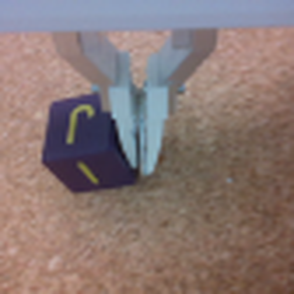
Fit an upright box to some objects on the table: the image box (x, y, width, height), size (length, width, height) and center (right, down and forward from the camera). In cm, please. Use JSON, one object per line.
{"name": "dark purple cube", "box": [42, 94, 94, 98], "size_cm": [3.6, 3.3, 4.2], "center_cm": [-2.6, -0.2, 17.9]}

